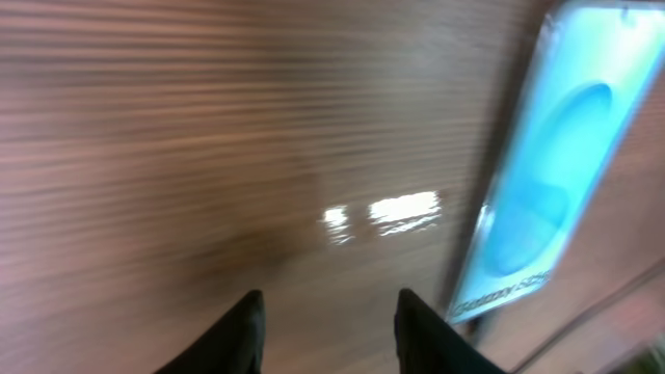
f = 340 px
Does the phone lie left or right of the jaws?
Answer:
Right
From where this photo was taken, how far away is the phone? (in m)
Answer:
Approximately 0.121 m
